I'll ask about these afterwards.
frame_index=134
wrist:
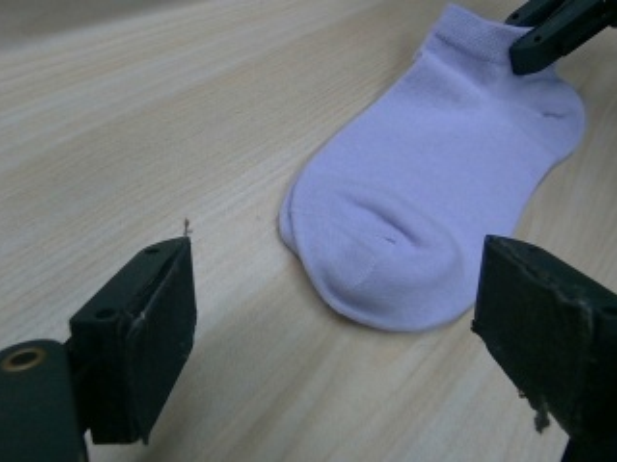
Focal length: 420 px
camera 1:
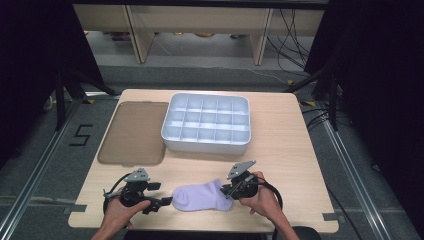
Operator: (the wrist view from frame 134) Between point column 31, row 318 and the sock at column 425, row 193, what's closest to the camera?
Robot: Point column 31, row 318 is nearer the lens.
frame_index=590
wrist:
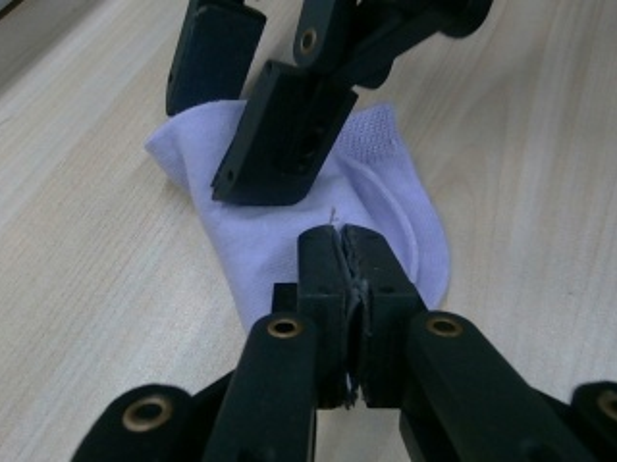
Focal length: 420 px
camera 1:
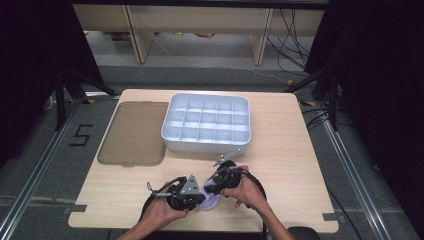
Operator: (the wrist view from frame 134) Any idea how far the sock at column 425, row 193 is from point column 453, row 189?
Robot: Close to 1.7 cm.
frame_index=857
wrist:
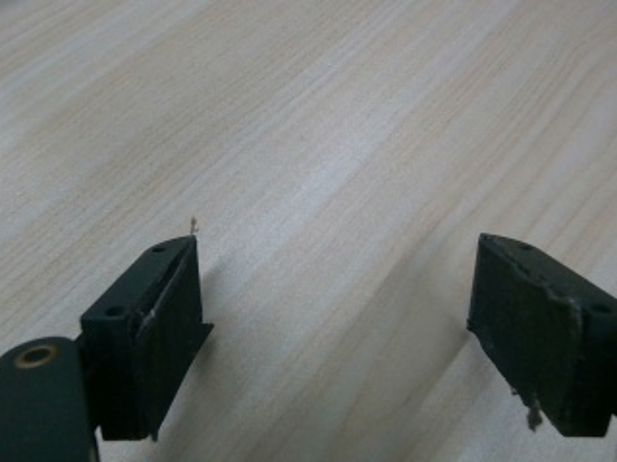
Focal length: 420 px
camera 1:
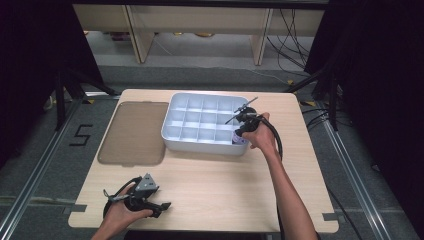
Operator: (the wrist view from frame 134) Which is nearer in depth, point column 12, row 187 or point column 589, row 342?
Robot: point column 589, row 342
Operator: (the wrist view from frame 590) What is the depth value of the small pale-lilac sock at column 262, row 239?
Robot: About 10.3 cm from the camera.
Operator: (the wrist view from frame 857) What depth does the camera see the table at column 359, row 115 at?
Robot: It's 13.4 cm away.
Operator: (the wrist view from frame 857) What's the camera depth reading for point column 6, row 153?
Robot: 12.1 cm, roughly.
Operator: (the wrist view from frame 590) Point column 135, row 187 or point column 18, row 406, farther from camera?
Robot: The farther one is point column 135, row 187.
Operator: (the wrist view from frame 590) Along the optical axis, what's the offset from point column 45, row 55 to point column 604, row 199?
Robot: Approximately -2.5 cm.
